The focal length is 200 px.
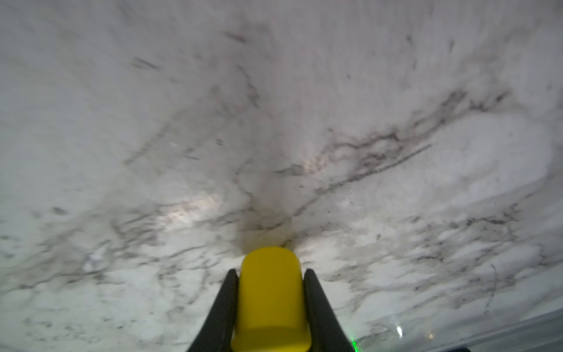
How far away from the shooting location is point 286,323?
0.070 m

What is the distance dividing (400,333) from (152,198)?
21.0 cm

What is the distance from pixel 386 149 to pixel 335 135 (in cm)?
2.5

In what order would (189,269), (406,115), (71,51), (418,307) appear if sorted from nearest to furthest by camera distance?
(71,51)
(406,115)
(189,269)
(418,307)

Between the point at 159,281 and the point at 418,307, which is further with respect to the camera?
the point at 418,307

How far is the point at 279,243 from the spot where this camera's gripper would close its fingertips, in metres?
0.017

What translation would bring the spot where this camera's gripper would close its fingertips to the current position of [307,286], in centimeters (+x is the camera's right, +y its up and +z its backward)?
(1.5, 0.5, 1.3)

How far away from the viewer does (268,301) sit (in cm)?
7.4

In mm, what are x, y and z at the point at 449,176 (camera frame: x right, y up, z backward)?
(87, -3, -97)

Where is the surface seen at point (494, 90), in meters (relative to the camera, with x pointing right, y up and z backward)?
(0.090, 0.030, -0.080)

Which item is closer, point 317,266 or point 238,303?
point 238,303

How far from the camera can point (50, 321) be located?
0.369ft

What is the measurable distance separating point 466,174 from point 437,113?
4.0 centimetres

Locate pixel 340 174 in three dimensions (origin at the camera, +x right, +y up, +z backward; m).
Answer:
(0.031, -0.002, -0.090)

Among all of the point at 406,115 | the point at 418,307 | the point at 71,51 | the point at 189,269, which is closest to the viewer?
the point at 71,51

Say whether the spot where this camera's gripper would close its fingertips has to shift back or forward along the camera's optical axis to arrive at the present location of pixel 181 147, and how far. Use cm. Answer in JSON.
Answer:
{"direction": "back", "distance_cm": 1.7}

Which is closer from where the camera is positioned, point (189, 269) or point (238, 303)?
point (238, 303)

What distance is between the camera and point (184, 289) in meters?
0.113

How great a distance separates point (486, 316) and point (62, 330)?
30.7 cm

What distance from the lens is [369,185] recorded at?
94 mm

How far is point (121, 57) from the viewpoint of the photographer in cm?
6.3

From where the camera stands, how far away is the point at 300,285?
0.084 m

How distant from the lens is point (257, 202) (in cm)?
9.2

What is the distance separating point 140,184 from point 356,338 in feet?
0.618

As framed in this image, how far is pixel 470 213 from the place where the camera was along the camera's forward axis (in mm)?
110

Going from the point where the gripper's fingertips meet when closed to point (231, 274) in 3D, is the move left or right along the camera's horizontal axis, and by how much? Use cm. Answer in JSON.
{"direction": "left", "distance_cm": 1.8}
